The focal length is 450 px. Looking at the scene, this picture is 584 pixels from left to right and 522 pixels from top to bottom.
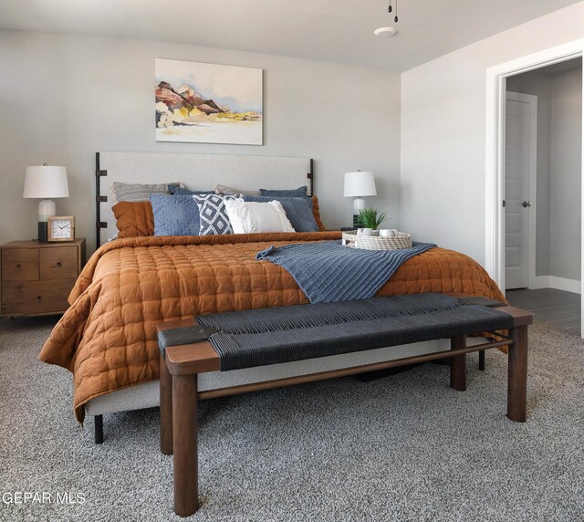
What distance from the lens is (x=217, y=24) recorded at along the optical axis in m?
3.58

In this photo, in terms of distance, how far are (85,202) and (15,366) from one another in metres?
1.72

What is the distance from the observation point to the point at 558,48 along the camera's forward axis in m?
3.29

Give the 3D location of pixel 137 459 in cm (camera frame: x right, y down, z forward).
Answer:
(-55, 71, 161)

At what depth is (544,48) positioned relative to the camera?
341cm

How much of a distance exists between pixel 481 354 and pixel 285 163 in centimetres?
265

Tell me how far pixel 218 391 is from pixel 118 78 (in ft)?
11.2

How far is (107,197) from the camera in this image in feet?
12.5

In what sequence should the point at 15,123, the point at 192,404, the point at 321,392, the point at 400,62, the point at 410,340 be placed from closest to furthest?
the point at 192,404 < the point at 410,340 < the point at 321,392 < the point at 15,123 < the point at 400,62

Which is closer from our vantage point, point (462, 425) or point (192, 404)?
point (192, 404)

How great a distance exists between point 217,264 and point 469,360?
5.32ft

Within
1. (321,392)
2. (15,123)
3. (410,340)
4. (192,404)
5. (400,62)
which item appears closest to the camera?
(192,404)

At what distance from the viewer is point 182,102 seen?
4.06 meters

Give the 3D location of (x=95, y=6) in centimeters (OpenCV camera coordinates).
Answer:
(-141, -182, 323)

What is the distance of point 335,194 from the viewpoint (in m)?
4.73

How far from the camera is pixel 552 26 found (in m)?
3.35

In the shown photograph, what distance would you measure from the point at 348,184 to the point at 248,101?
125cm

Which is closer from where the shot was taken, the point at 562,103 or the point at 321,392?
the point at 321,392

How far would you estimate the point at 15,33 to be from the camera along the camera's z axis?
3607 millimetres

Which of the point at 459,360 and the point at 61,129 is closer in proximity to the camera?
the point at 459,360

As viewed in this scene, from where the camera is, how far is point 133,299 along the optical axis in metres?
1.71

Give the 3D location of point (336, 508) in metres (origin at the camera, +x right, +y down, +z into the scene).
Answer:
(0.13, 0.74, 1.34)

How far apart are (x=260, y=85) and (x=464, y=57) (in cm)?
189
